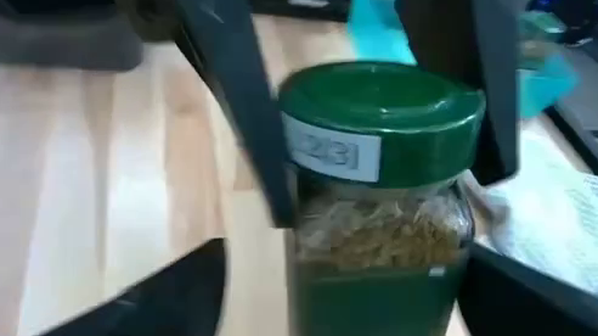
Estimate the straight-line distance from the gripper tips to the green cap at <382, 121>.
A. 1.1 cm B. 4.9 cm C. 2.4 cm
B.
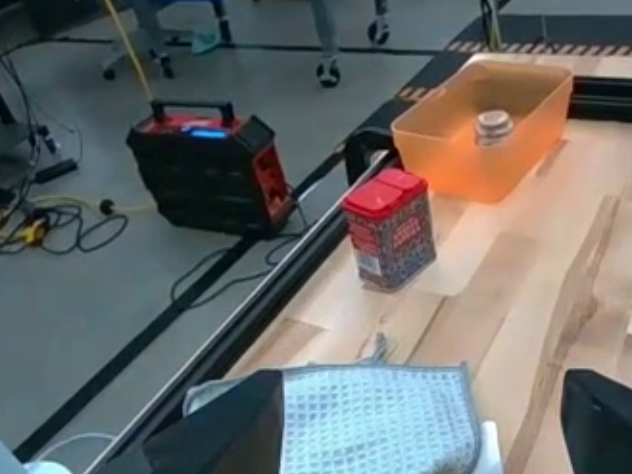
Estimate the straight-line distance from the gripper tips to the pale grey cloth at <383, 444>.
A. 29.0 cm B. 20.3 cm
A.
